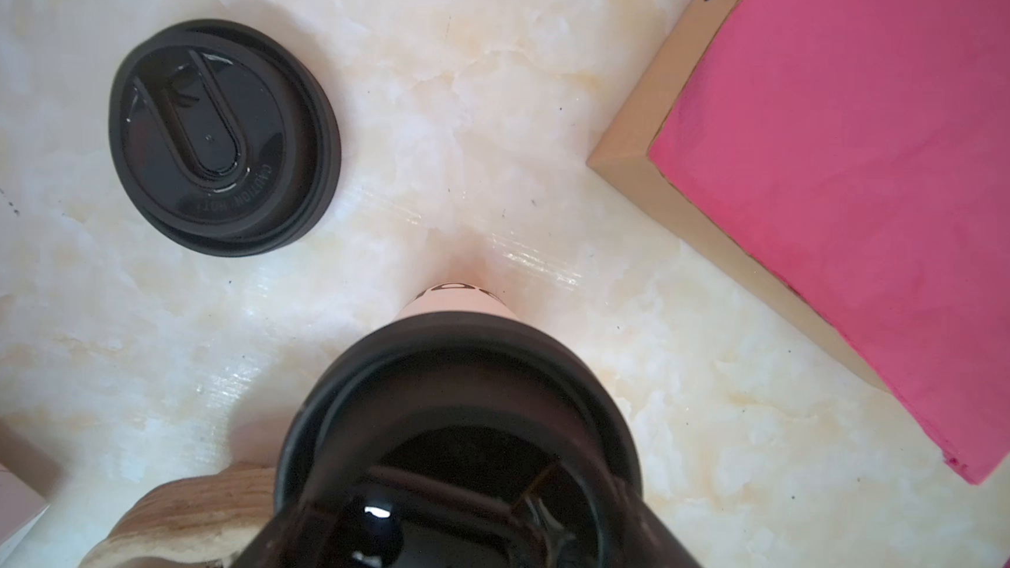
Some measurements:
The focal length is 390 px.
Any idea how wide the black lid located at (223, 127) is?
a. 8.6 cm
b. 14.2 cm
a. 8.6 cm
